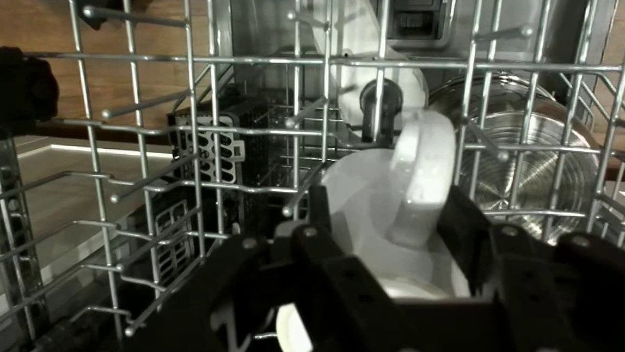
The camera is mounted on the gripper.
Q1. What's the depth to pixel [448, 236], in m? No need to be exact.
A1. 0.16

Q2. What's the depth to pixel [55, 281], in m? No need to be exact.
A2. 0.31

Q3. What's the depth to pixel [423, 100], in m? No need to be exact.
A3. 0.27

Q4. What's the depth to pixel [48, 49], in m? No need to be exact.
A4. 0.95

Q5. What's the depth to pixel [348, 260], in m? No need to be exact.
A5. 0.10

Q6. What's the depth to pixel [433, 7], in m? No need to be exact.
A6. 0.59

